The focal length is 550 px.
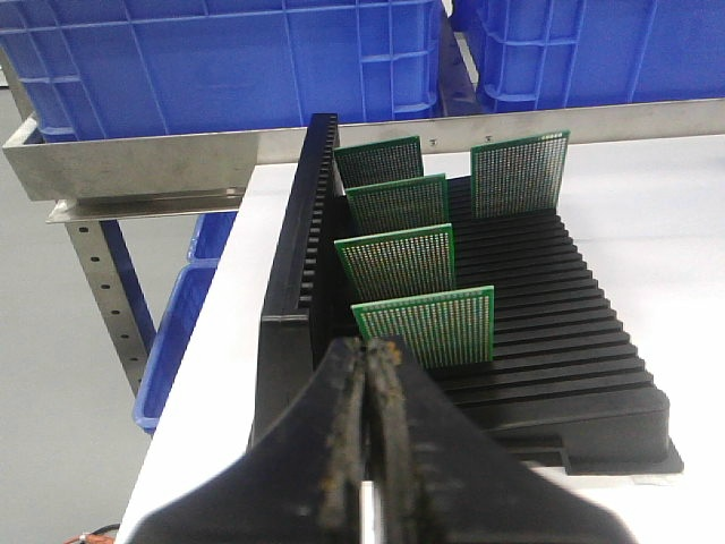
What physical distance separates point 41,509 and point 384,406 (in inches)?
49.43

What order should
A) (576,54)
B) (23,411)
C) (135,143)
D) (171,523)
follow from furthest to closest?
(23,411)
(135,143)
(576,54)
(171,523)

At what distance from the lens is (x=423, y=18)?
50.2 centimetres

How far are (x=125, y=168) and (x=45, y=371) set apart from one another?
3.423 feet

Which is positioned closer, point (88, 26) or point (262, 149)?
point (88, 26)

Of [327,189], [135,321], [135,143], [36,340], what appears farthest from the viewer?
[36,340]

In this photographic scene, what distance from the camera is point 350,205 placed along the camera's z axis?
1.106 feet

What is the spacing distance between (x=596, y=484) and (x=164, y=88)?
0.49m

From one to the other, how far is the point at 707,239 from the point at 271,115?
0.40 m

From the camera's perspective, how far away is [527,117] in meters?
0.56

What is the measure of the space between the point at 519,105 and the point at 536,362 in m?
0.35

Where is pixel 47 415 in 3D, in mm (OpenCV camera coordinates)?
(-718, 382, 1272)

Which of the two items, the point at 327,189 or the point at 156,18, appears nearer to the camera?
the point at 327,189

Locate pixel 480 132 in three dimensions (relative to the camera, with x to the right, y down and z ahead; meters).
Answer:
(0.120, -0.117, 0.570)

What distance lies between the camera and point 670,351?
0.33 metres

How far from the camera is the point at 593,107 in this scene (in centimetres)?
55.7

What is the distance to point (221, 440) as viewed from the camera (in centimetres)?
29.3

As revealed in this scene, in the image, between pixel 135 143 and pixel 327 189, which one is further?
pixel 135 143

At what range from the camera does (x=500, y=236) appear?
38.1 cm

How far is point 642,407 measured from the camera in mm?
250

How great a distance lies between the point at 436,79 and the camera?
22.38 inches

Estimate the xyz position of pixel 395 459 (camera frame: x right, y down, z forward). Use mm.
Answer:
(5, 31, 83)
